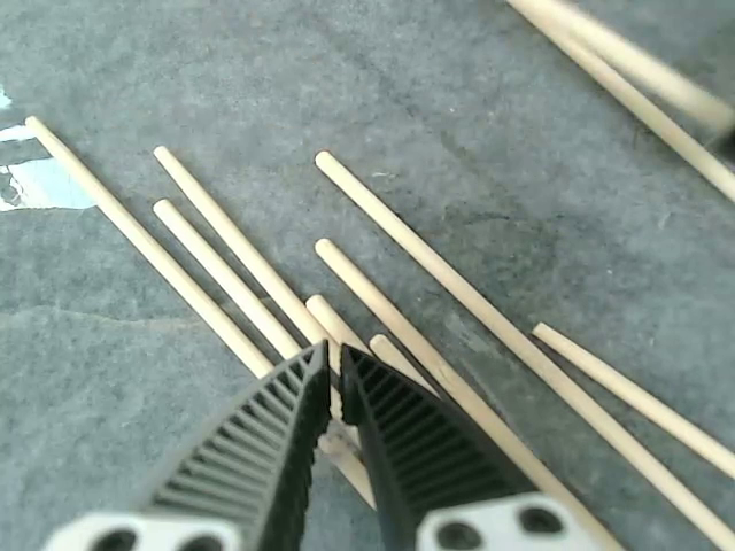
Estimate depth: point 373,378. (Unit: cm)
11.3 centimetres
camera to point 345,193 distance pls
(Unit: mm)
159 millimetres
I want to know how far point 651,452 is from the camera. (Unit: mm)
143 millimetres
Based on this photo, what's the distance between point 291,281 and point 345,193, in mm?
32 millimetres
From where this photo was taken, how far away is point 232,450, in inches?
3.6 inches
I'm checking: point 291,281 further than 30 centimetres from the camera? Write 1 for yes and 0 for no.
0
